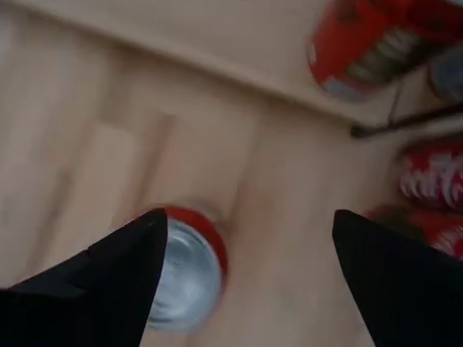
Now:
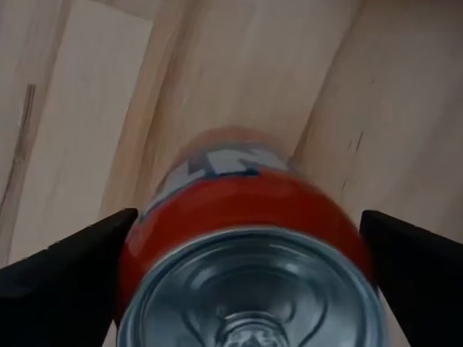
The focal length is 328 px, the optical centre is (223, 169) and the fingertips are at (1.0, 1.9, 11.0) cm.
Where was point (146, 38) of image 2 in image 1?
[135, 149]
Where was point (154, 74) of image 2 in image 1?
[139, 171]
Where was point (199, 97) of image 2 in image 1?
[167, 183]
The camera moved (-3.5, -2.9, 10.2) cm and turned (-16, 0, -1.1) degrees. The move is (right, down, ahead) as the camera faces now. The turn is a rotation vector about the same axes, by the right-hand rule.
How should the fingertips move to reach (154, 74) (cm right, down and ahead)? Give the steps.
Same point in image 1: (139, 171)
Lens distortion: small
Without the rotation = (139, 171) rotated by (16, 0, 1.1) degrees = (137, 75)
Disparity in x = 137 - 154 = -17 px
Pixels from centre = 137 - 223 = -86 px
Depth = (focal length * move right - pixels from centre * move ahead) / disparity = (328 * (-3.5) - (-86) * 10.2) / (-17) = (-1148 - (-877.2)) / (-17) = -270.8 / (-17) = 15.9 cm
Right of the camera = (x - centre x) * depth / focal length = (154 - 223) * 15.9 / 328 = -3.3 cm
Down from the camera = (y - centre y) * depth / focal length = (74 - 169) * 15.9 / 328 = -4.6 cm
From the fingertips = (right, down, depth) - fingertips = (-3.3, -4.6, 15.9) - (1.0, 1.9, 11.0) = (-4.3, -6.5, 4.9) cm
Between the fingers? no
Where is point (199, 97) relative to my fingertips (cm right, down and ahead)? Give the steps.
Same point in image 1: (167, 183)
Lens distortion: small
Without the rotation = (167, 183) rotated by (16, 0, 1.1) degrees = (166, 89)
Disparity in x = 166 - 199 = -33 px
Pixels from centre = 166 - 223 = -57 px
Depth = (focal length * move right - pixels from centre * move ahead) / disparity = (328 * (-3.5) - (-57) * 10.2) / (-33) = (-1148 - (-581.4)) / (-33) = -566.6 / (-33) = 17.2 cm
Right of the camera = (x - centre x) * depth / focal length = (199 - 223) * 17.2 / 328 = -1.3 cm
Down from the camera = (y - centre y) * depth / focal length = (97 - 169) * 17.2 / 328 = -3.8 cm
From the fingertips = (right, down, depth) - fingertips = (-1.3, -3.8, 17.2) - (1.0, 1.9, 11.0) = (-2.3, -5.7, 6.2) cm
Between the fingers? no
